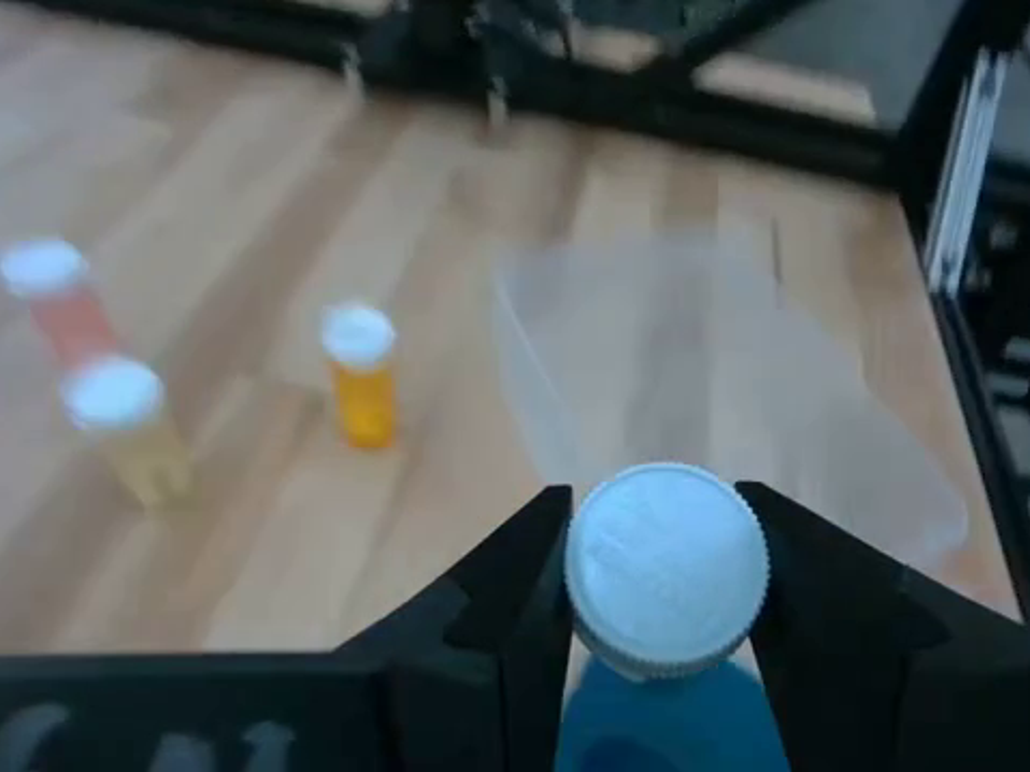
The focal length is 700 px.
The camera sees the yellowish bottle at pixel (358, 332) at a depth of 10 in.
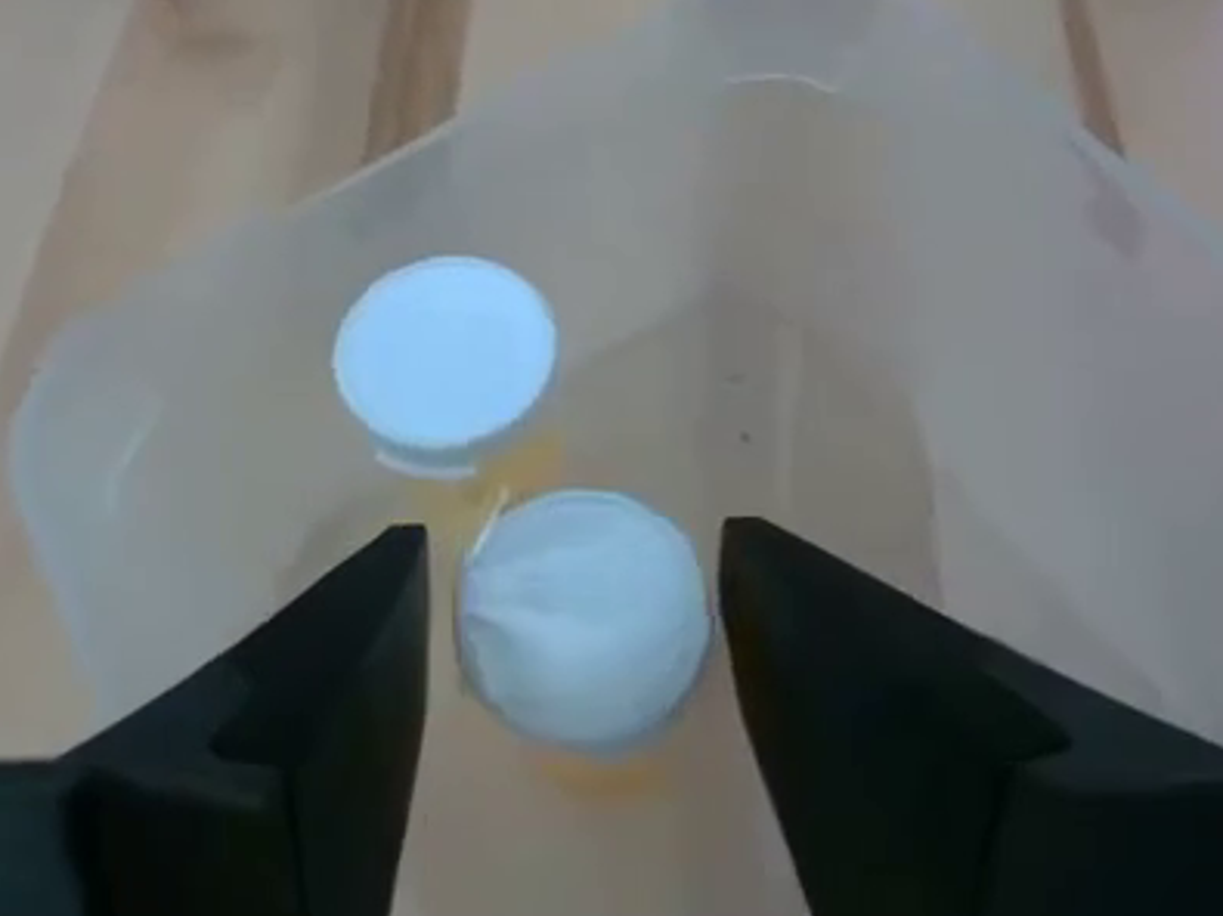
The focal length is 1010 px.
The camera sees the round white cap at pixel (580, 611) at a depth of 4 in.
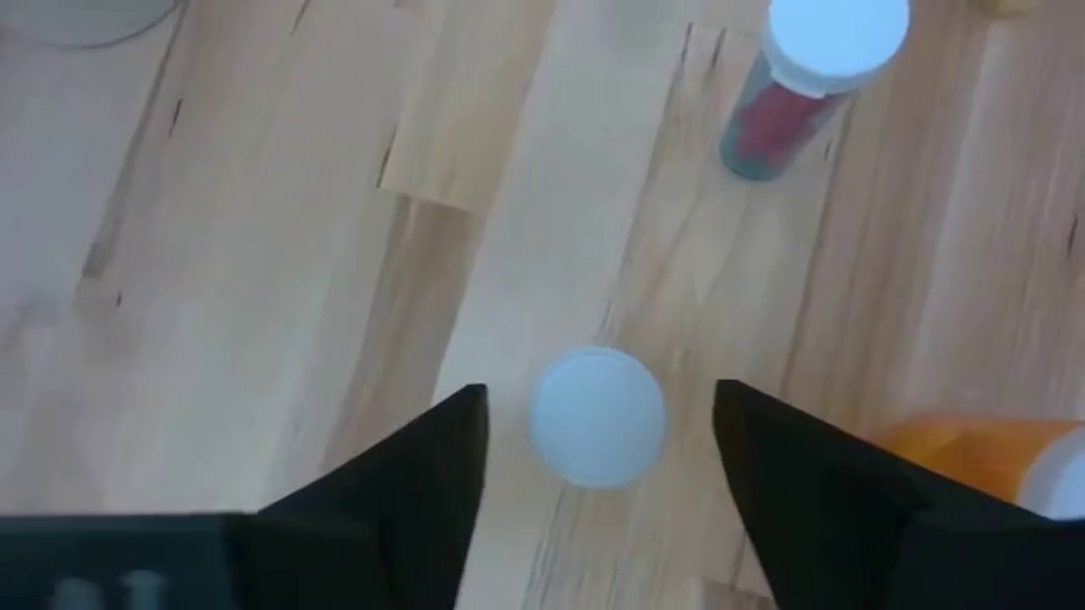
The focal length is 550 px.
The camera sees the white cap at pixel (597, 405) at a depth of 4 in.
